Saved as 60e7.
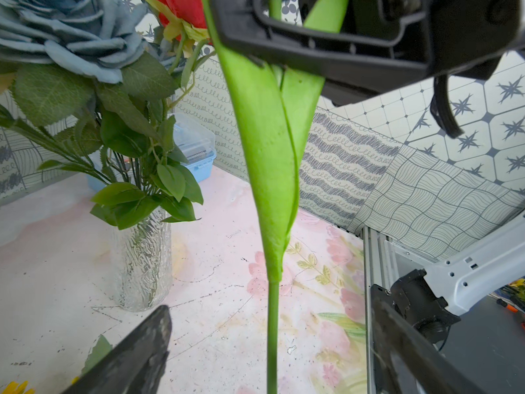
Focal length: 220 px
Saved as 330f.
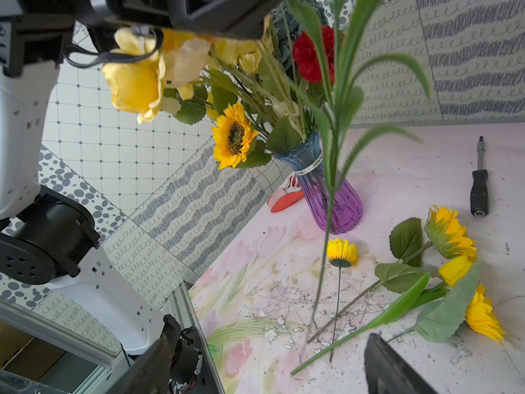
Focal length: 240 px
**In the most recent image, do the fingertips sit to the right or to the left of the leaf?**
left

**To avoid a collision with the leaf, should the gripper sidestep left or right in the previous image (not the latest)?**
right

